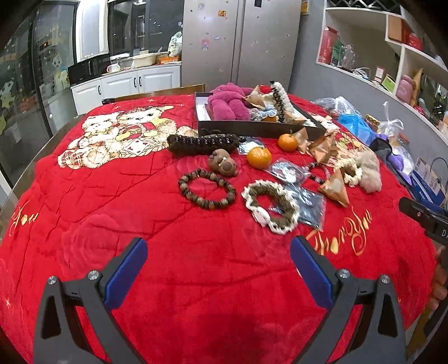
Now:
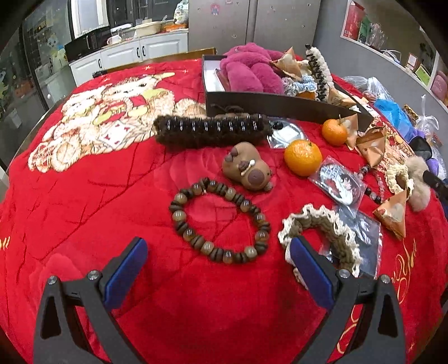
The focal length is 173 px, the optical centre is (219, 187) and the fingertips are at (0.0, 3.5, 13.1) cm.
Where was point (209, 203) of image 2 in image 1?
[201, 181]
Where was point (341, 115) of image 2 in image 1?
[293, 130]
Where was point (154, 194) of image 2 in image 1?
[168, 178]
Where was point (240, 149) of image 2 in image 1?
[217, 152]
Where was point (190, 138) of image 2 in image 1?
[189, 148]
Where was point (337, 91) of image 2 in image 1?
[292, 114]
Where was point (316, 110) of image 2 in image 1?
[272, 129]
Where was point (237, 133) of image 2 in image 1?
[217, 145]
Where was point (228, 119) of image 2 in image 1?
[211, 137]
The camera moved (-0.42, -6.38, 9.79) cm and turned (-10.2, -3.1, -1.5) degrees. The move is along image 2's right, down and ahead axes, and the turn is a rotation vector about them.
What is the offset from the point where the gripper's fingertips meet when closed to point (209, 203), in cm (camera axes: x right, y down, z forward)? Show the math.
Match in image 1: (201, 181)
Lens distortion: small
Without the rotation = (201, 181) rotated by (10.2, 3.1, 1.5) degrees = (211, 149)
Shift in y = 149 - 203 = -54 px
Pixels from centre = 149 - 187 = -38 px
Depth = (focal length × move down - pixels from centre × move ahead) / shift = (173 × (-6.38) - (-38) × 9.79) / (-54) = (-1103.74 - (-372.02)) / (-54) = -731.72 / (-54) = 13.6 cm
Right of the camera = (x - centre x) × depth / focal length = (209 - 219) × 13.6 / 173 = -0.8 cm
Down from the camera = (y - centre y) × depth / focal length = (203 - 187) × 13.6 / 173 = 1.3 cm
Offset = (right, down, depth) - fingertips = (-0.8, 1.3, 13.6) - (0.0, 3.5, 13.1) = (-0.8, -2.2, 0.5) cm
Is that point where the fingertips would close? no
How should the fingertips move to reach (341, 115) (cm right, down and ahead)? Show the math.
Match in image 1: (293, 130)
Lens distortion: too large to triangulate
Depth by eye ≈ 20.4 cm
Right of the camera ≈ 19.2 cm
Down from the camera ≈ -11.4 cm
Offset = (right, down, depth) - fingertips = (19.2, -11.4, 20.4) - (0.0, 3.5, 13.1) = (19.2, -14.9, 7.3) cm
Is that point where the fingertips would close? no
